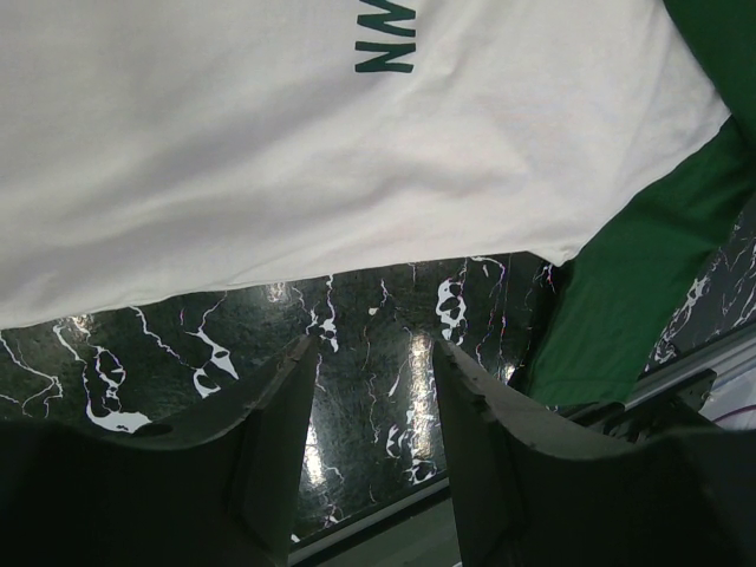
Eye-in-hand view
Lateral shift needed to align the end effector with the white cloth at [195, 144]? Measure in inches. left: 3.3 inches
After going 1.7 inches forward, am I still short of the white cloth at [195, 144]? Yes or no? yes
